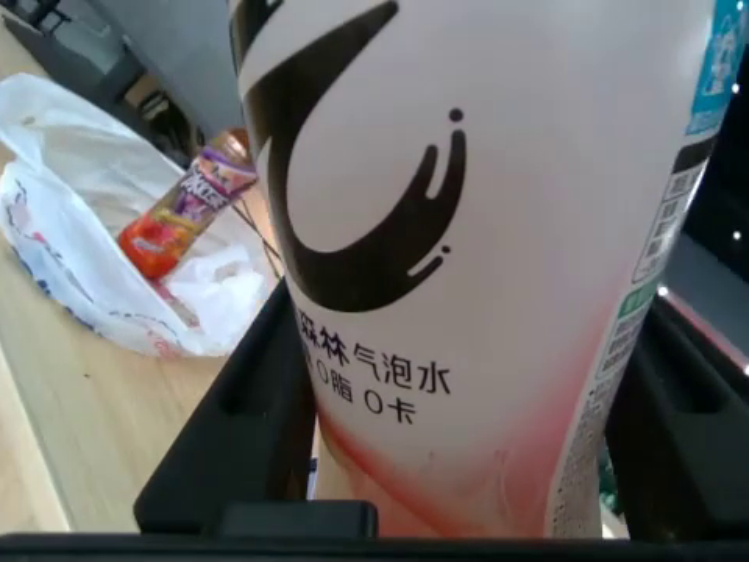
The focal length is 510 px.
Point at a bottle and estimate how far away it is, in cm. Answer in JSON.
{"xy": [156, 239], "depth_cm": 51.9}
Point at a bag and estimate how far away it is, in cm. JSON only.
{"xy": [86, 177], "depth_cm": 54.9}
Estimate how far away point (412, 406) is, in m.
0.073
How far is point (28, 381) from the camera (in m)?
0.324
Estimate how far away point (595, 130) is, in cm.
5.2
